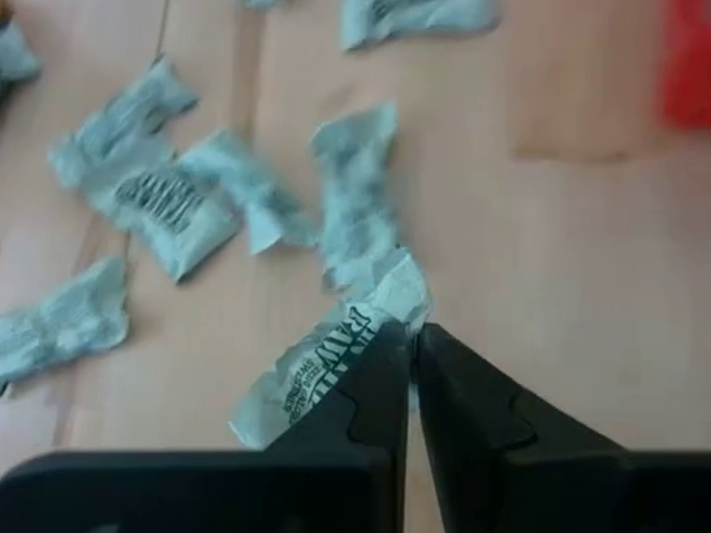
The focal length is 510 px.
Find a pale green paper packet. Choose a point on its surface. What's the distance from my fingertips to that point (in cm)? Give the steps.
Where the fingertips would meet: pixel (413, 345), depth ≈ 11.0 cm
Pale green paper packet: pixel (405, 3), depth ≈ 17.9 cm
Ahead = object depth - fingertip depth = 17.9 - 11.0 = 6.9 cm
Right of the fingertips ≈ 0.4 cm
Down from the fingertips ≈ -11.0 cm
Straight-line distance = √(ahead² + right² + down²) = √(6.9² + 0.4² + (-11.0)²) = 13.0 cm
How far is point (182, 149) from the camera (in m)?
0.183
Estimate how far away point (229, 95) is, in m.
0.187
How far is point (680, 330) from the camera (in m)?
0.135
